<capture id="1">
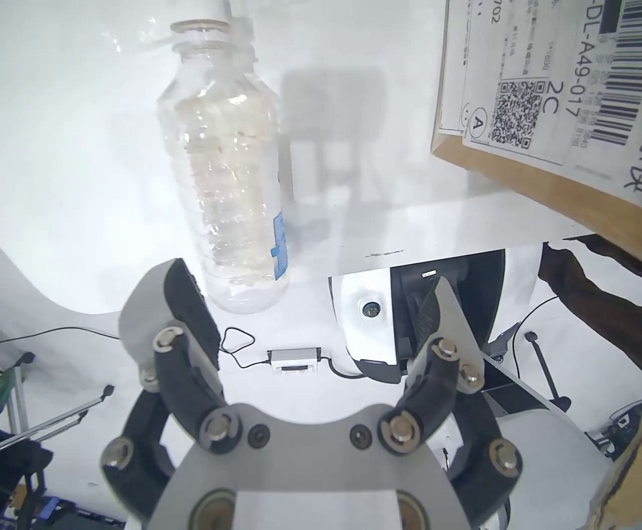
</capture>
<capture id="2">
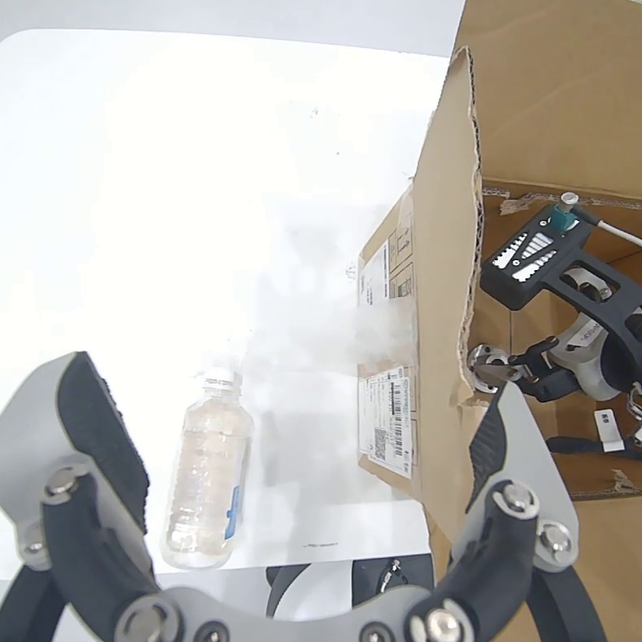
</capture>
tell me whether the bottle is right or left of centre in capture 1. left
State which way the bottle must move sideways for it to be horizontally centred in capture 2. right
